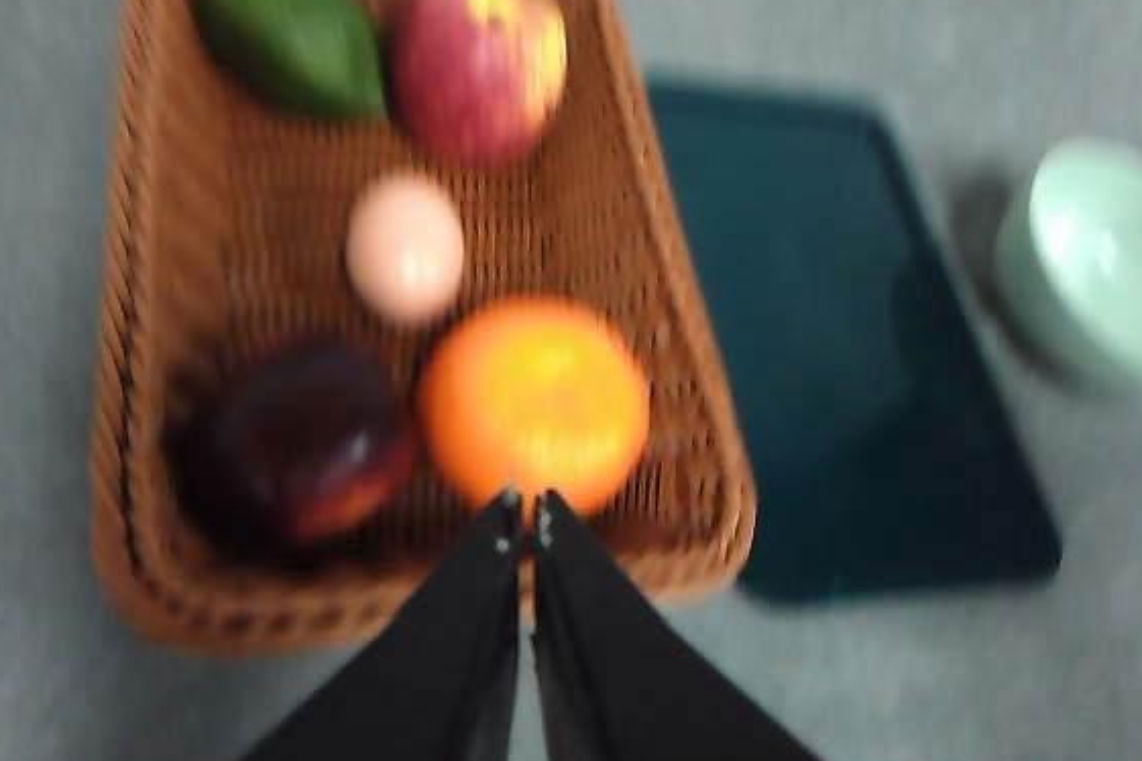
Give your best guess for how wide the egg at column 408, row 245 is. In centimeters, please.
4.1 centimeters
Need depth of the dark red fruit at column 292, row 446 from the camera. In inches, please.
10.2 inches
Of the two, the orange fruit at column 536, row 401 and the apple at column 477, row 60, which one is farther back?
the apple
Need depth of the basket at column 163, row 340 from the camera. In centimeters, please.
27.9 centimeters
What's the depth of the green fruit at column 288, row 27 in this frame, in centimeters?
34.3 centimeters
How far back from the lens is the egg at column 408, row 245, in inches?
12.8 inches
